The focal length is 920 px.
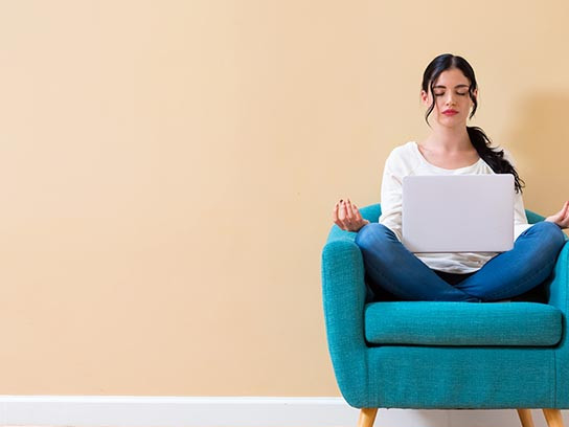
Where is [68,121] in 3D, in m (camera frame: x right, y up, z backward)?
(-0.76, 0.32, -3.31)

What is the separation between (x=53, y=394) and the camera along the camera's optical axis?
3.26m

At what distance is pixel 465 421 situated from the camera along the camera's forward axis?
3142 mm

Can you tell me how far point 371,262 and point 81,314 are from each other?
47.1 inches

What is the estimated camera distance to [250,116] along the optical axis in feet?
10.7

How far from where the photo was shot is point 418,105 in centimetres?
324

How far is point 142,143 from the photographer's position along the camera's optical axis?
3290 millimetres

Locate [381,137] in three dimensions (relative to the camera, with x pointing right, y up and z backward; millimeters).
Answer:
(340, 267, -3249)

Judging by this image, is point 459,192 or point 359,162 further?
point 359,162

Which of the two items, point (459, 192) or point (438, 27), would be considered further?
point (438, 27)

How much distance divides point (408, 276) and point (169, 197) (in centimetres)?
103

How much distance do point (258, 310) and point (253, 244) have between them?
232mm

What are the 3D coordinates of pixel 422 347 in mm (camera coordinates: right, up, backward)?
(371, -363, -2481)

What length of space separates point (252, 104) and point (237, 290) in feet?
2.16

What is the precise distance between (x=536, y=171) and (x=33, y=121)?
178 cm

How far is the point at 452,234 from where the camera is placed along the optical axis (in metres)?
2.63

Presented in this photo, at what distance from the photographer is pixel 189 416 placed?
3.20 m

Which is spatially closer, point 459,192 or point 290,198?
point 459,192

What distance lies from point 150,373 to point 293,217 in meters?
0.74

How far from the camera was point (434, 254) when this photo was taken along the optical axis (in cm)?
288

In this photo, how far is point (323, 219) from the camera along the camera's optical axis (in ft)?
10.7
